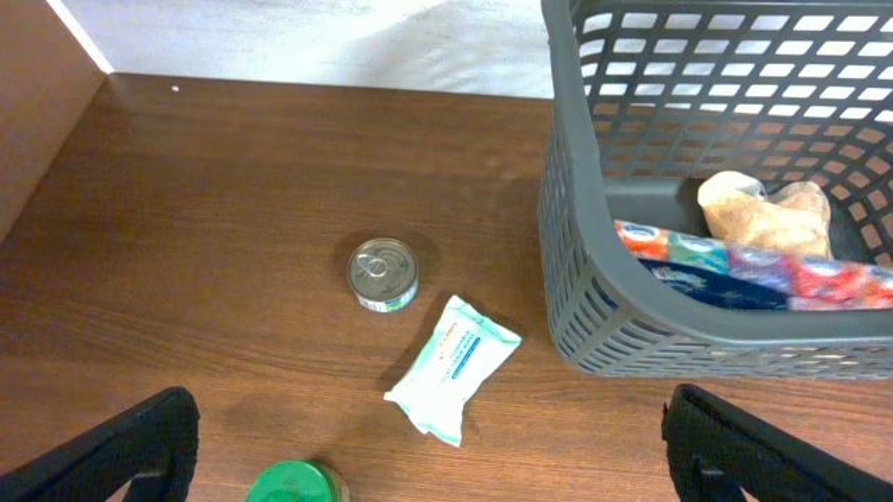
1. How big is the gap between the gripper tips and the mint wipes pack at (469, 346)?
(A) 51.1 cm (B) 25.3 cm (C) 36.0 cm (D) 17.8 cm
C
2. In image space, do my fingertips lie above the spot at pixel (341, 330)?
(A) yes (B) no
B
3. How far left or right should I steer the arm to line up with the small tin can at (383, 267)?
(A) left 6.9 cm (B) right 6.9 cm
A
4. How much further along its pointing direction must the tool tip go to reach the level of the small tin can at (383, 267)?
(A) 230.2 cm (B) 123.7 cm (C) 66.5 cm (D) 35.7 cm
D
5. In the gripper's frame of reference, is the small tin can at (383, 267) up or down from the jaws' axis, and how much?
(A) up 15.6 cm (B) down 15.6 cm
B
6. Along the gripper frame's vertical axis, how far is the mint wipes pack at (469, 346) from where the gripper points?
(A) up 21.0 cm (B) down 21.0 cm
B
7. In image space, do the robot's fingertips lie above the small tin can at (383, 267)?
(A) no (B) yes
A
